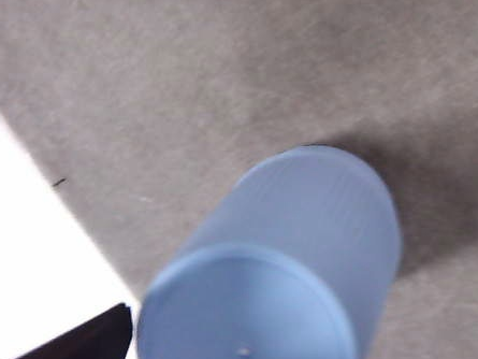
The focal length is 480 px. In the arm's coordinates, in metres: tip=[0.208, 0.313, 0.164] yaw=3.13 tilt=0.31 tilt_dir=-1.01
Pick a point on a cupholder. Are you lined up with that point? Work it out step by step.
Cupholder: at (290, 234)
Going straight down, the gripper lands at: (313, 317)
Error right in the image: about -0.007 m
Error up in the image: about 0.020 m
Image right, in the arm's axes = (cos(yaw), sin(yaw)) = (cos(3.13), sin(3.13)) = (-1.000, 0.012)
Image up, in the arm's axes = (-sin(yaw), cos(yaw)) = (-0.012, -1.000)
Move = error right * image right + error up * image up = -0.007 * (-1.000, 0.012) + 0.020 * (-0.012, -1.000) = (0.007, -0.020) m
Goal = tip + move = (0.208, 0.313) + (0.007, -0.020) = (0.215, 0.293) m
Length of the move = sqrt(0.007^2 + (-0.020)^2) = 0.021 m
Lined up (within 0.02 m)? 0.021 >= 0.02, so no
